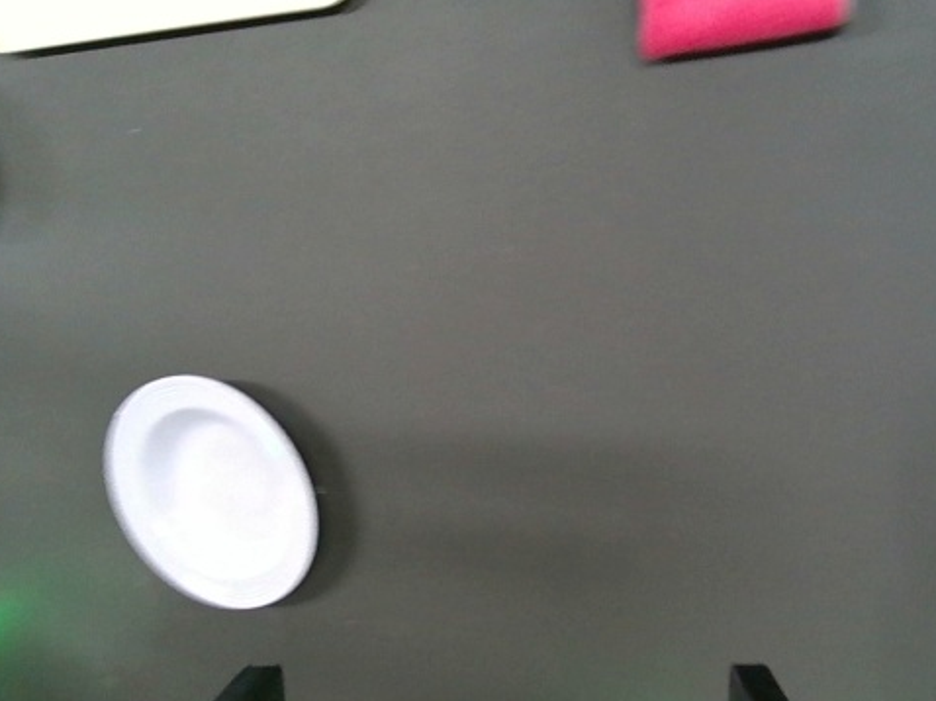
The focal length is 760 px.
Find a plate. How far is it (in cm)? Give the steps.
Position in the image: (208, 480)
Edges: (155, 380), (267, 604)
Size in pixels = √((267 − 155)² + (604 − 380)²) = 250 px
True size ≈ 22.1 cm
Depth = focal length × true size / size in pixels = 760 × 22.1 / 250 = 67.2 cm
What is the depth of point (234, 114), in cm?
58.9
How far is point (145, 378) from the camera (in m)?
0.699
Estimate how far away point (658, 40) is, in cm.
46.1
